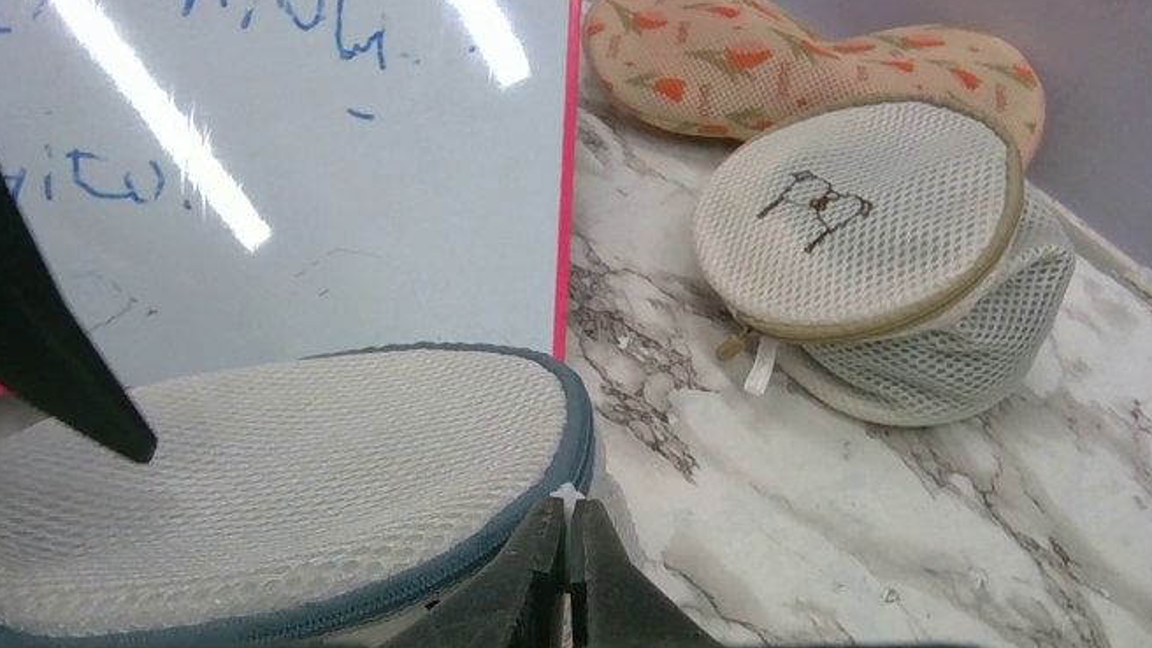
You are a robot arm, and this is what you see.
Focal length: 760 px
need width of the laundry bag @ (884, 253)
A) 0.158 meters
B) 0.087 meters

A

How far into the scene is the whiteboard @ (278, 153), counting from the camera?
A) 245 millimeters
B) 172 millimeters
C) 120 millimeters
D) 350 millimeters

D

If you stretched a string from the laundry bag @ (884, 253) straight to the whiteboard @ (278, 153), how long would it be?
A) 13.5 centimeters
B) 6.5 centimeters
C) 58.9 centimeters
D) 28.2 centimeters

D

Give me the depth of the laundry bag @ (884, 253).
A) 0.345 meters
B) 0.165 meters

A

